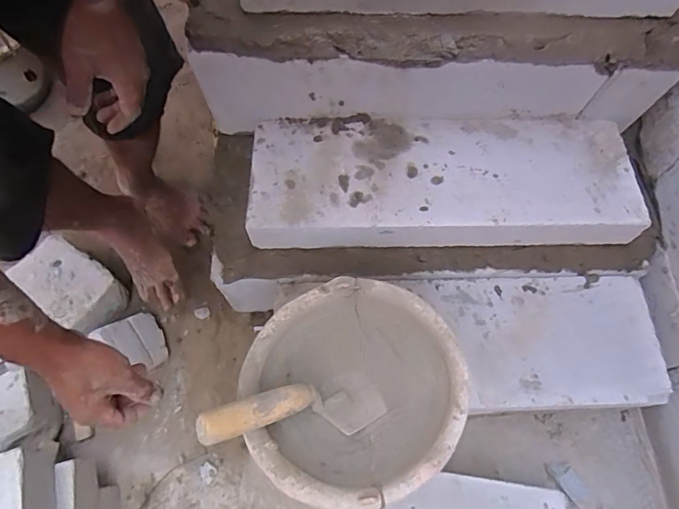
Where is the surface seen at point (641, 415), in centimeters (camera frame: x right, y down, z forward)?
(54.7, 29.0, 84.7)

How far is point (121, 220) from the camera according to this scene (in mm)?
823

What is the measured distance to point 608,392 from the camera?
27.93 inches

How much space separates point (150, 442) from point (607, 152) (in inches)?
36.57

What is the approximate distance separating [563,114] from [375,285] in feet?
1.503

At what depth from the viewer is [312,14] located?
615mm

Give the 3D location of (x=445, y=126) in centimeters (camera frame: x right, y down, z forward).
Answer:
(18.3, -22.2, 77.8)

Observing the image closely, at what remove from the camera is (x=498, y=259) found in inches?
30.00

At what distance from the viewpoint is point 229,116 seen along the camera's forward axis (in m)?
0.798

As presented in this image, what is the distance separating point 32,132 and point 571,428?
977 millimetres

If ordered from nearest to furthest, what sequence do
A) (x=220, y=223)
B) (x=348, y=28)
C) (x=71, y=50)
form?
1. (x=71, y=50)
2. (x=348, y=28)
3. (x=220, y=223)

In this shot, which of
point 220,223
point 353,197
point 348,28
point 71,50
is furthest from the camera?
point 220,223

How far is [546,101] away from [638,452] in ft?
2.127

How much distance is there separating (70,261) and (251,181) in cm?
42.0

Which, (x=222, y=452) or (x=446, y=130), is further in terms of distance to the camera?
(x=222, y=452)

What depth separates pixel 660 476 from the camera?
2.666 ft

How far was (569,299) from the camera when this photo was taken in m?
0.770

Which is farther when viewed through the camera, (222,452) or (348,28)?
(222,452)

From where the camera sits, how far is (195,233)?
104.0 centimetres

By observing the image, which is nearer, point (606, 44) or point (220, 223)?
point (606, 44)

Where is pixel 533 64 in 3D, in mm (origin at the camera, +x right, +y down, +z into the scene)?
(279, -273, 634)

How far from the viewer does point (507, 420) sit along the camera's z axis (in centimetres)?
88.1

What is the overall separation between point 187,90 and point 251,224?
0.584 meters
